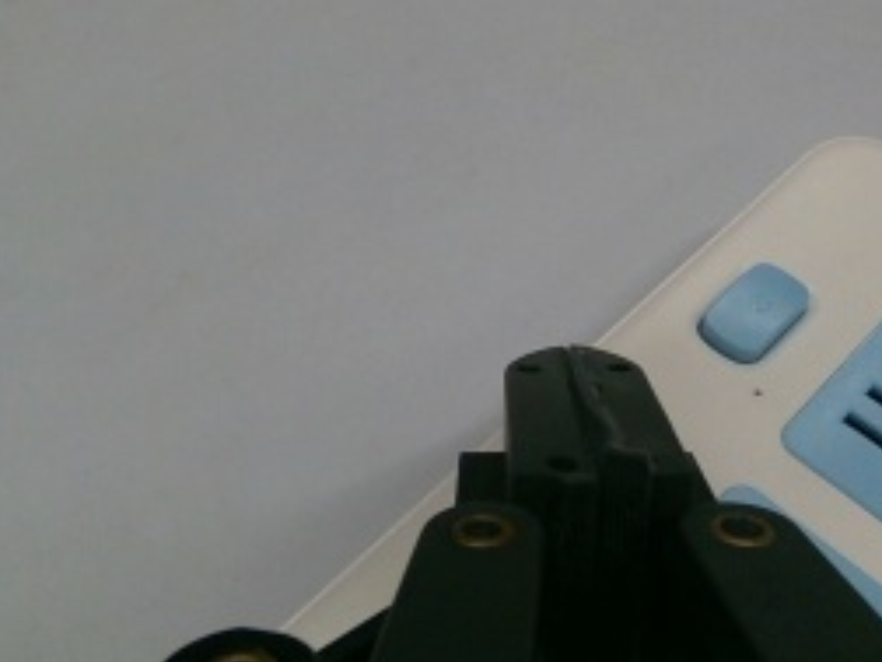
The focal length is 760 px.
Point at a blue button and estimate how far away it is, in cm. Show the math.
Pixel: (754, 313)
Opposite edges: (728, 287), (779, 339)
Span in the image = √((779 - 728)² + (339 - 287)²) = 73 px
Real span ≈ 1.2 cm
Depth = focal length × real span / span in the image = 760 × 1.2 / 73 = 12.5 cm
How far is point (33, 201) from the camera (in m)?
0.190
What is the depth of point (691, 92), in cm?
19.1
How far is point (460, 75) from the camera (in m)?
0.201
